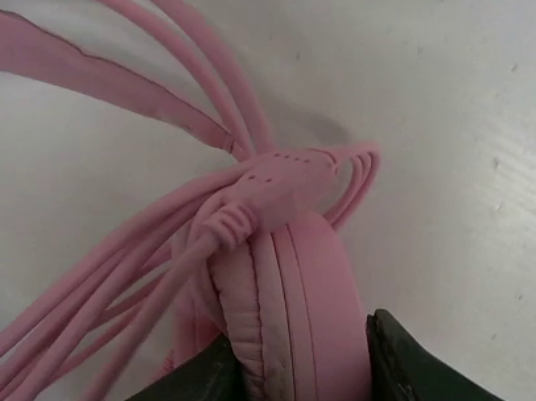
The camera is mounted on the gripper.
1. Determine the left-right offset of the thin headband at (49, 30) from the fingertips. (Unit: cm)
left: 10.0 cm
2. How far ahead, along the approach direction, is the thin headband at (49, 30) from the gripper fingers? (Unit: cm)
11.0 cm
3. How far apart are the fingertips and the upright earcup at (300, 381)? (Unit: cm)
4.5 cm
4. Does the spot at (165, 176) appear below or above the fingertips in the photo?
above
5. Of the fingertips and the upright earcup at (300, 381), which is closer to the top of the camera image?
the fingertips
